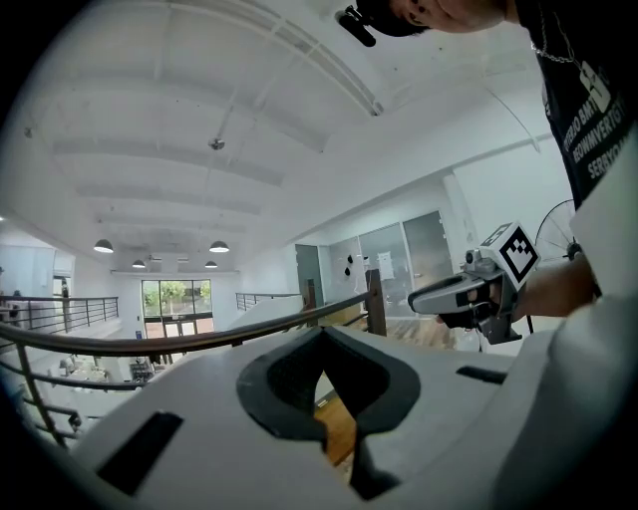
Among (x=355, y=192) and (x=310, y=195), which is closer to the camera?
(x=355, y=192)

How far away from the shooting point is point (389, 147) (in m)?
1.75

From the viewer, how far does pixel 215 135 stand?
200.9 centimetres

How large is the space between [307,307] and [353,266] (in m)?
2.31

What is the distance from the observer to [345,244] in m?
5.01

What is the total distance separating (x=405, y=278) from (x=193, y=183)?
5990mm

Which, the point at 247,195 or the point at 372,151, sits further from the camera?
the point at 247,195

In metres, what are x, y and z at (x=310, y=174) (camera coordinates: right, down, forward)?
(-0.229, -1.673, 2.953)

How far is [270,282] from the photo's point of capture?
4629 mm

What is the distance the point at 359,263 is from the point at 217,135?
443.7 centimetres

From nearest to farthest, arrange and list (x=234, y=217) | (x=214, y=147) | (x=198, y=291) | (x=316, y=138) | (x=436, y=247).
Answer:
(x=214, y=147), (x=316, y=138), (x=436, y=247), (x=234, y=217), (x=198, y=291)

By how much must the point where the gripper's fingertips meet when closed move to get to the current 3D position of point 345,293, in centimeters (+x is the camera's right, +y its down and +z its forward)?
(79.0, 125.7, 478.0)

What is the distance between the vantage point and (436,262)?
3.07 m

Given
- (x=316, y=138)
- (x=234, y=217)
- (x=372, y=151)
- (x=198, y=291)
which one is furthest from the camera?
(x=198, y=291)

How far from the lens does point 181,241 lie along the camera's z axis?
4952 mm

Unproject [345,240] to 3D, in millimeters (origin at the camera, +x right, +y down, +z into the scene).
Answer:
(807, -456, 5014)

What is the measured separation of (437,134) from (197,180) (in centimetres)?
482.4

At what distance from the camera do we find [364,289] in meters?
4.41

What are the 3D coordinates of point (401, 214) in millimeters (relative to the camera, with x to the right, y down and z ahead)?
(2102, -1042, 3639)

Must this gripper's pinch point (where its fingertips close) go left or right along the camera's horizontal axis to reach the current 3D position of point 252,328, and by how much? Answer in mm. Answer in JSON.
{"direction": "left", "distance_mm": 408}

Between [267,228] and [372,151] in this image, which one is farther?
[267,228]

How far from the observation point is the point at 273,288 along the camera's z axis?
14.715ft

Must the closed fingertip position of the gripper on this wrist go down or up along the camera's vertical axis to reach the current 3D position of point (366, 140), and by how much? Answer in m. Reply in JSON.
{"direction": "up", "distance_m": 1.847}

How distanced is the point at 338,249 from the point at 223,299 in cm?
582.3

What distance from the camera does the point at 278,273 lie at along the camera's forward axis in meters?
4.28

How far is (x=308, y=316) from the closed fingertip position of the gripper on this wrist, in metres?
1.05

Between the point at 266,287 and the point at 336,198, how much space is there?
12.403ft
